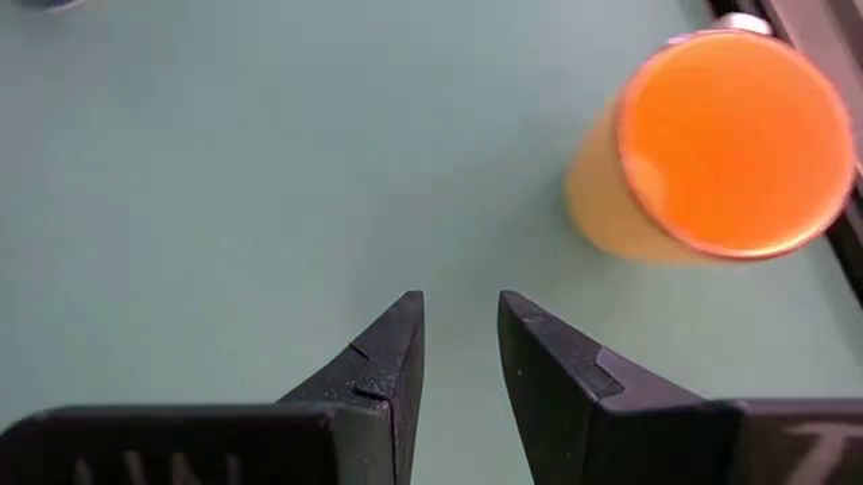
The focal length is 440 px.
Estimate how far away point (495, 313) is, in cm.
25.2
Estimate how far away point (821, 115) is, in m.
0.159
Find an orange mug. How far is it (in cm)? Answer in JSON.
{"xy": [713, 154], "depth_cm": 18.6}
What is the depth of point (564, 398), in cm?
6.7
